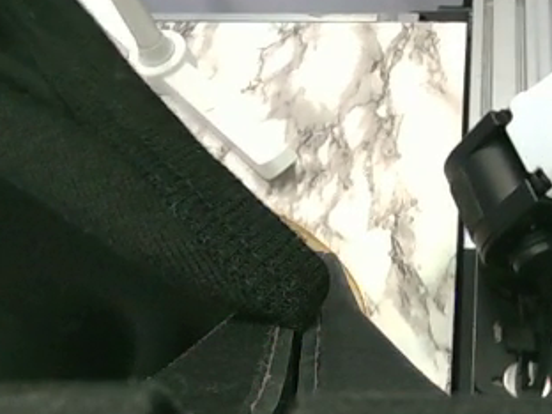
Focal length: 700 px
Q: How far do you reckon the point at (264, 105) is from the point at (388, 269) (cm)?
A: approx. 20.0 centimetres
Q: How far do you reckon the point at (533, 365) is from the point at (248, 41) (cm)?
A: approx. 40.0 centimetres
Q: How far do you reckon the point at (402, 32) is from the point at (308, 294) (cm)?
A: approx. 57.2 centimetres
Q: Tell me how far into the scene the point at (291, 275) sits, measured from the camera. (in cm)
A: approx. 11.5 centimetres
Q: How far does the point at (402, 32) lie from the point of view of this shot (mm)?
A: approx. 644 millimetres
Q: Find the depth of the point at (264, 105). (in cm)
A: approx. 63.0 centimetres
